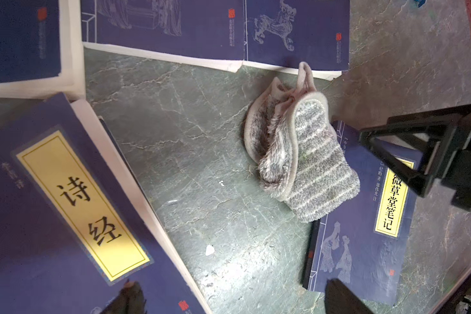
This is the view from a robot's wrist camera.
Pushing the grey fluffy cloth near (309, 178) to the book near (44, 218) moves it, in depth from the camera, closer
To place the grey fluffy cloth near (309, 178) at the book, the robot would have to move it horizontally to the left in the image.
